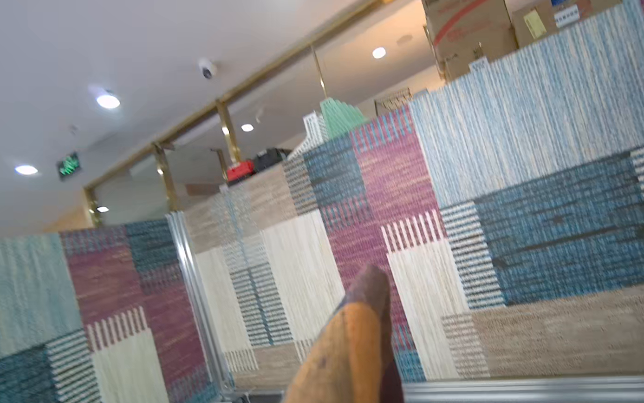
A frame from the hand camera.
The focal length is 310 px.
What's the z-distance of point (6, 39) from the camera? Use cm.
175.7 centimeters from the camera.
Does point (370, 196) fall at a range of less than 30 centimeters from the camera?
No.
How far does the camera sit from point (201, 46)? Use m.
Point (201, 46) sits about 2.155 meters away.
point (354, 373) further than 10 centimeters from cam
No.
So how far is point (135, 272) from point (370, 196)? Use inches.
Around 26.4 inches.
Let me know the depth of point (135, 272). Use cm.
Approximately 89.7 centimeters.
